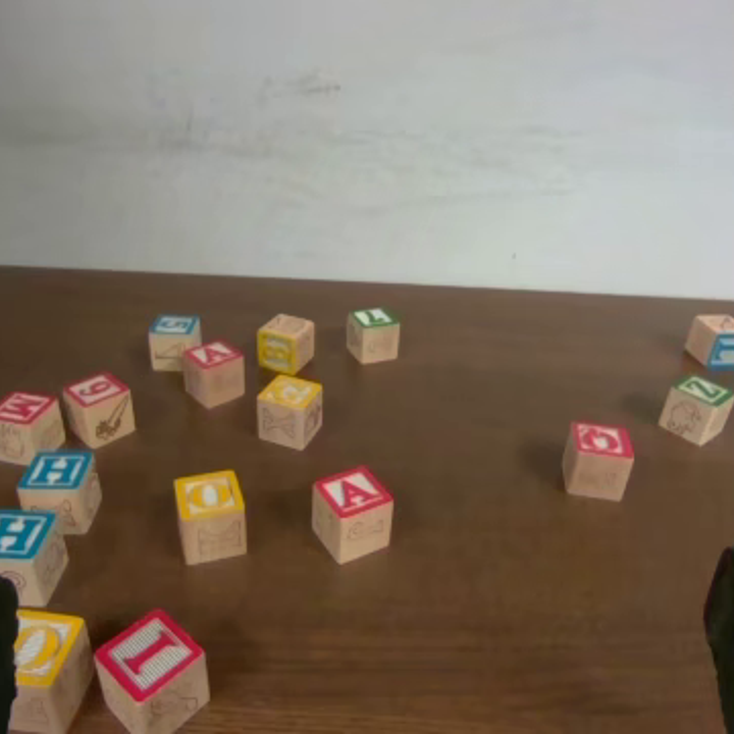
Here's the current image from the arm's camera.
Check the distance from my fingertips to the blue-lettered block seen at (17, 547). (Unit: inches) Format: JSON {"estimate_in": 9.7}
